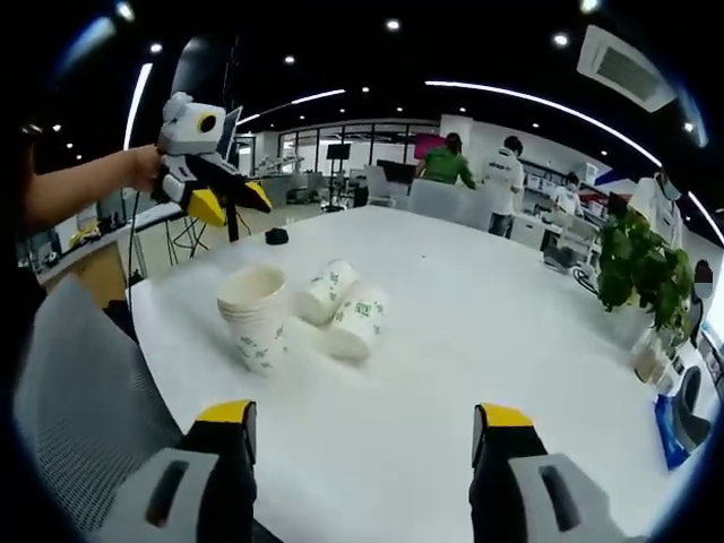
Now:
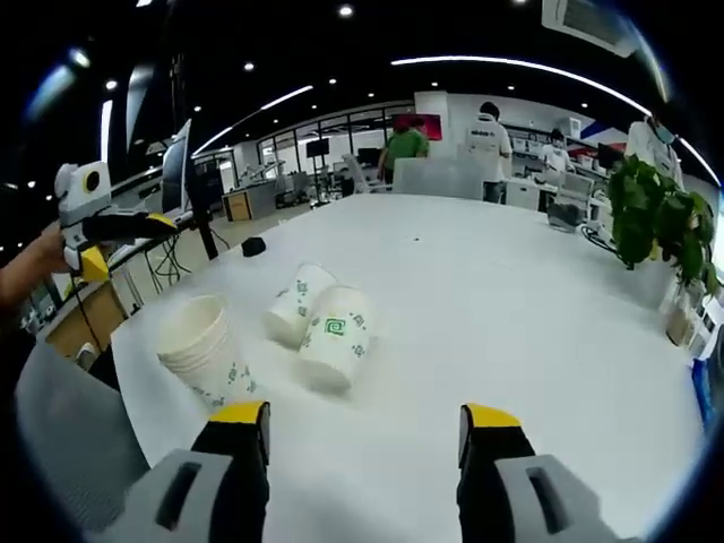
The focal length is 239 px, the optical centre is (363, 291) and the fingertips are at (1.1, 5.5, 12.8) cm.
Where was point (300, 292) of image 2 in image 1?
[332, 281]
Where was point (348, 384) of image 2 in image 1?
[368, 355]
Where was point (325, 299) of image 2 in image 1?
[355, 288]
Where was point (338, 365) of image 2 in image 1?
[364, 338]
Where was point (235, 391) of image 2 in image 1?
[277, 346]
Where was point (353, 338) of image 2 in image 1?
[375, 321]
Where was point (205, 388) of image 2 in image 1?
[254, 339]
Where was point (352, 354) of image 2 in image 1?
[373, 333]
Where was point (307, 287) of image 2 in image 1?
[338, 279]
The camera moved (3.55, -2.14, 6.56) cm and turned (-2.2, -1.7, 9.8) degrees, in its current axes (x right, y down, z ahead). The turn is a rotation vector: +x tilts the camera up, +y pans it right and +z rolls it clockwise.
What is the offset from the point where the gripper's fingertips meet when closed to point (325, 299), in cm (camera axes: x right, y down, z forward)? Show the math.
Same point in image 1: (355, 288)
Lens distortion: small
Without the rotation = (355, 288) rotated by (2.2, 1.7, -9.8) degrees = (361, 280)
Parallax in x = 361 - 325 = 36 px
Pixels from centre = 361 - 363 = -2 px
Depth = (focal length * move right - pixels from centre * move ahead) / parallax = (239 * 3.55 - (-2) * 6.56) / 36 = (848.45 - (-13.12)) / 36 = 861.57 / 36 = 23.9 cm
Right of the camera = (x - centre x) * depth / focal length = (325 - 363) * 23.9 / 239 = -3.8 cm
Down from the camera = (y - centre y) * depth / focal length = (299 - 291) * 23.9 / 239 = 0.8 cm
From the fingertips = (right, down, depth) - fingertips = (-3.8, 0.8, 23.9) - (1.1, 5.5, 12.8) = (-4.9, -4.7, 11.1) cm
Would closing now pinch that exact spot? no
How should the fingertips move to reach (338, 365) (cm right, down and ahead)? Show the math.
Same point in image 1: (364, 338)
Lens distortion: small
Without the rotation = (364, 338) rotated by (2.2, 1.7, -9.8) degrees = (378, 327)
Parallax in x = 378 - 338 = 40 px
Pixels from centre = 378 - 363 = 15 px
Depth = (focal length * move right - pixels from centre * move ahead) / parallax = (239 * 3.55 - 15 * 6.56) / 40 = (848.45 - 98.4) / 40 = 750.05 / 40 = 18.8 cm
Right of the camera ≈ -2.0 cm
Down from the camera ≈ 6.1 cm
From the fingertips = (right, down, depth) - fingertips = (-2.0, 6.1, 18.8) - (1.1, 5.5, 12.8) = (-3.1, 0.6, 6.0) cm
Would closing now pinch that exact spot? no
